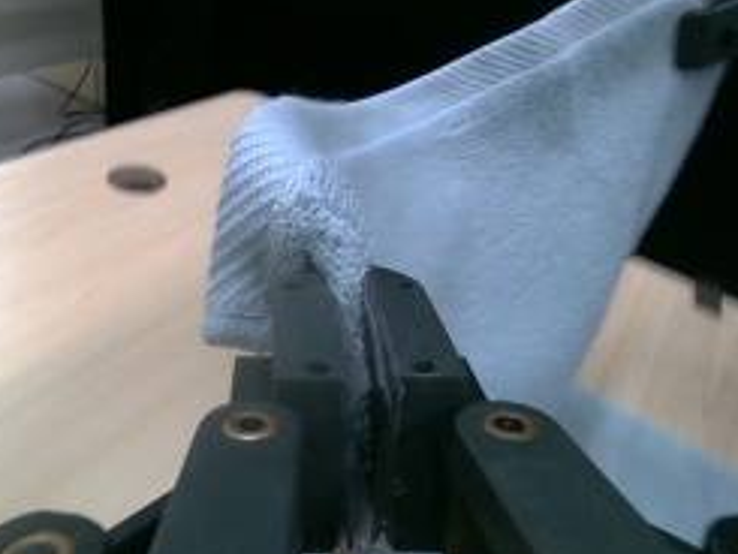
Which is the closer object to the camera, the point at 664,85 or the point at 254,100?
the point at 664,85

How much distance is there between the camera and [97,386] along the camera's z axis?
0.343 metres

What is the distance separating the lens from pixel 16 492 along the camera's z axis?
11.04 inches

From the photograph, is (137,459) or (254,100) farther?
(254,100)

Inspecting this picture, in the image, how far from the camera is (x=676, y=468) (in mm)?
409

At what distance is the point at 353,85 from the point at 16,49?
962mm

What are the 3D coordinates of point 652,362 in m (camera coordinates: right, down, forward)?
(0.198, 0.061, 0.493)

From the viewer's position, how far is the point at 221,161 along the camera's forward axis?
0.592 meters

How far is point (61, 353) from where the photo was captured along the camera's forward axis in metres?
0.355

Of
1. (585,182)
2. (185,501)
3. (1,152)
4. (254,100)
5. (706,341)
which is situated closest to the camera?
(185,501)

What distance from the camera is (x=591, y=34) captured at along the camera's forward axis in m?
0.254

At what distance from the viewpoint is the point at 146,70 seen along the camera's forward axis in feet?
4.590

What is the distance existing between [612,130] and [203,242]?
12.19 inches

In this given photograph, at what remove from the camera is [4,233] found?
0.427 metres

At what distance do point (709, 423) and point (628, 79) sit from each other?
0.918ft

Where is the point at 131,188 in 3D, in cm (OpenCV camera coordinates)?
(-19.6, -7.3, 51.6)

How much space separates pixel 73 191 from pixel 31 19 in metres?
1.404

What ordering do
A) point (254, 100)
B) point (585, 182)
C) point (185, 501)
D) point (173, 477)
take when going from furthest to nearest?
1. point (254, 100)
2. point (173, 477)
3. point (585, 182)
4. point (185, 501)

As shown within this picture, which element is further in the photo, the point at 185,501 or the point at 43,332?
the point at 43,332

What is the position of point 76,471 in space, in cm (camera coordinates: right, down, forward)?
(-14.1, 9.4, 29.8)

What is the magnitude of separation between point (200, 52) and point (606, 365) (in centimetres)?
118.9

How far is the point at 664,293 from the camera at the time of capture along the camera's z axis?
0.582 meters

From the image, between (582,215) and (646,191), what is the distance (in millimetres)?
48
